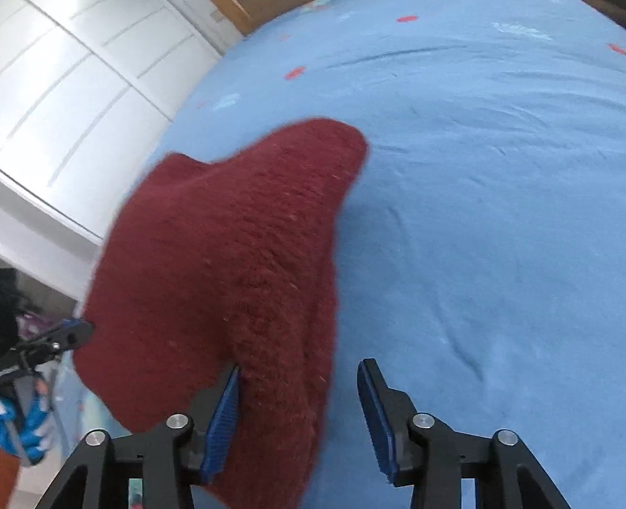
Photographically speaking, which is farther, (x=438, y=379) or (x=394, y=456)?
(x=438, y=379)

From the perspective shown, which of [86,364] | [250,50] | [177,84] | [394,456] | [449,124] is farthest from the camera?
[177,84]

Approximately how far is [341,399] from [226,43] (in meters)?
2.104

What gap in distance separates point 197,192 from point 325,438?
167 mm

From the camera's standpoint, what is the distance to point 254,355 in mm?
104

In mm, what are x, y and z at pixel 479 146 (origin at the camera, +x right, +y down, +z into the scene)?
(129, -88, 193)

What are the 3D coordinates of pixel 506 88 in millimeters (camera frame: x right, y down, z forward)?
(191, -172, 211)

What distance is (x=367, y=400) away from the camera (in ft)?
0.297

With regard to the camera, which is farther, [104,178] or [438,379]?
[104,178]

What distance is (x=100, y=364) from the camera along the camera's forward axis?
14.5 cm

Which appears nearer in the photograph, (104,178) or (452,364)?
(452,364)

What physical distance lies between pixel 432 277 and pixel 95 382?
22.5 cm

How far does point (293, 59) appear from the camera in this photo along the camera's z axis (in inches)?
20.71

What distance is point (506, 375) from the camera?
11.4cm

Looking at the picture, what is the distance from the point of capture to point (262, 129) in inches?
15.04

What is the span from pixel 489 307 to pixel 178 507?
0.159 m

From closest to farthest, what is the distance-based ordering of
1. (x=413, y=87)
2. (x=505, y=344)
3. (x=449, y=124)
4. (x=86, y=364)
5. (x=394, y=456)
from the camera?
(x=394, y=456), (x=505, y=344), (x=86, y=364), (x=449, y=124), (x=413, y=87)

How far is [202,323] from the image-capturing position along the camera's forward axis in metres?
0.127

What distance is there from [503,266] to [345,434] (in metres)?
0.130

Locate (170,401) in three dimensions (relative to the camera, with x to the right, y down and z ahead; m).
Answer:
(-0.070, 0.070, 0.118)

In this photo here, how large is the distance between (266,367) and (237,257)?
5.0cm

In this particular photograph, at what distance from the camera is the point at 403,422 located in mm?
69

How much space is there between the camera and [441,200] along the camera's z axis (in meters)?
0.186
